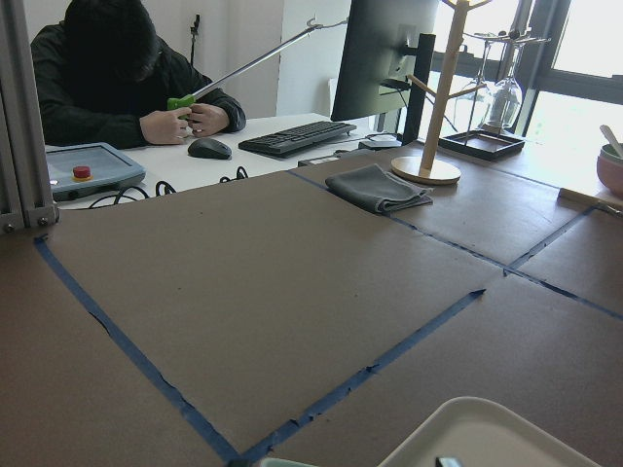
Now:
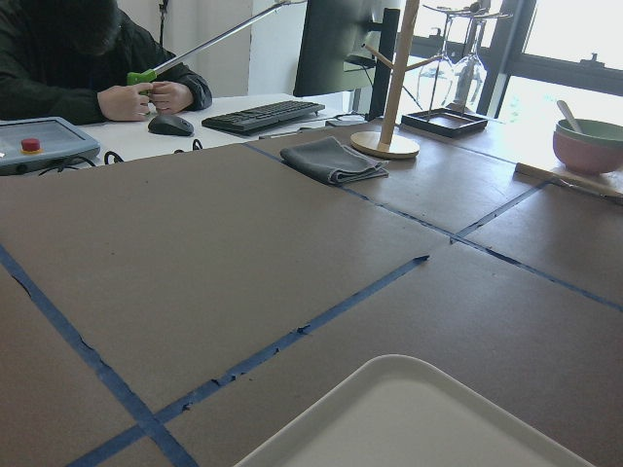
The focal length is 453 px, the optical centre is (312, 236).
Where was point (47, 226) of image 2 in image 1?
[114, 259]
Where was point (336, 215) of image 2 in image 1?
[387, 245]
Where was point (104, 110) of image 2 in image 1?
[146, 134]
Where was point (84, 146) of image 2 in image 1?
[130, 172]
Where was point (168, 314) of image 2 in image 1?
[241, 351]
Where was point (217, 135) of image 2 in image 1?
[255, 159]
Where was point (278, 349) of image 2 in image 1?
[351, 389]
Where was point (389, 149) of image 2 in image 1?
[431, 174]
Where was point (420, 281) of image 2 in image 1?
[479, 316]
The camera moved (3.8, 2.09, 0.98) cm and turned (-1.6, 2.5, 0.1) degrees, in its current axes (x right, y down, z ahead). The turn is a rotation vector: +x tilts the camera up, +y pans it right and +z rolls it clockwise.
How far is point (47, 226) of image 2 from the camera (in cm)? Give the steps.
Match in image 1: (114, 259)
Lens distortion: small
With the camera's turn undone = (114, 259) rotated by (1.6, -2.5, -0.1) degrees = (90, 247)
Disparity in x = 90 − 47 = 43 px
Pixels from centre = 90 − 312 = -222 px
Depth = (focal length × move right − pixels from centre × move ahead) / disparity = (453 × 3.8 − (-222) × 0.98) / 43 = (1721.4 − (-217.56)) / 43 = 1938.96 / 43 = 45.1 cm
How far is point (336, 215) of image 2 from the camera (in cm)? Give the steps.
Match in image 1: (387, 245)
Lens distortion: small
With the camera's turn undone = (387, 245) rotated by (1.6, -2.5, -0.1) degrees = (367, 232)
Disparity in x = 367 − 336 = 31 px
Pixels from centre = 367 − 312 = 55 px
Depth = (focal length × move right − pixels from centre × move ahead) / disparity = (453 × 3.8 − 55 × 0.98) / 31 = (1721.4 − 53.9) / 31 = 1667.5 / 31 = 53.8 cm
